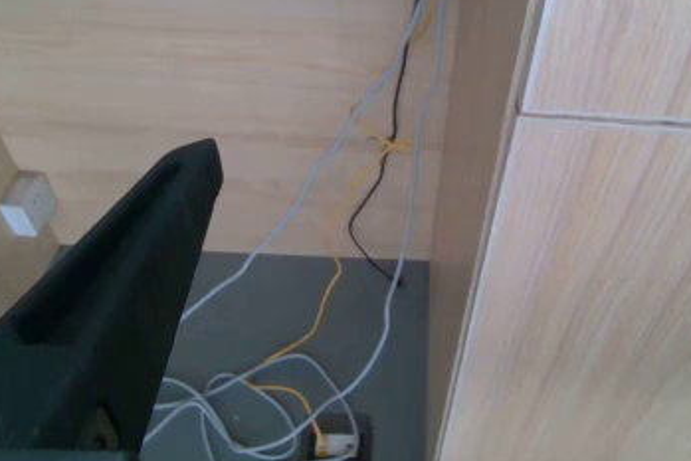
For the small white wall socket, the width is 8.2 centimeters.
